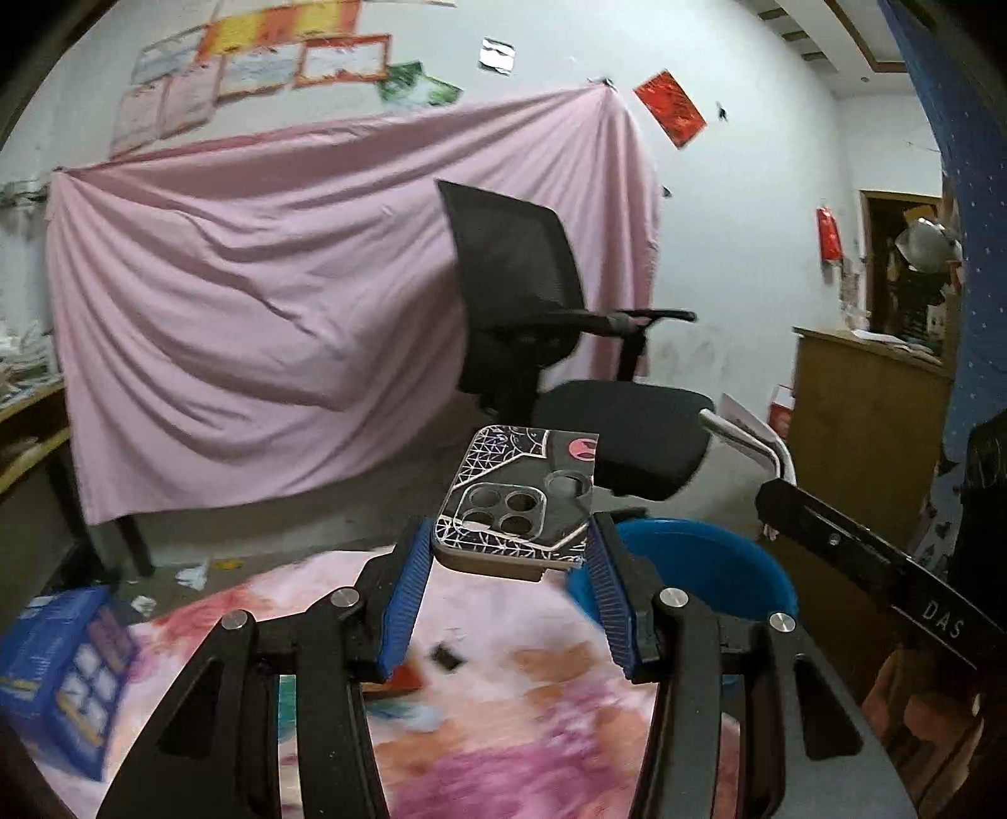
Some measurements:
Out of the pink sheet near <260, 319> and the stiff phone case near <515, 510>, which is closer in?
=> The stiff phone case
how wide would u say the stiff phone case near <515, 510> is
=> 45 mm
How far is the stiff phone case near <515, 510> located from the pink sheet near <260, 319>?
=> 975 mm
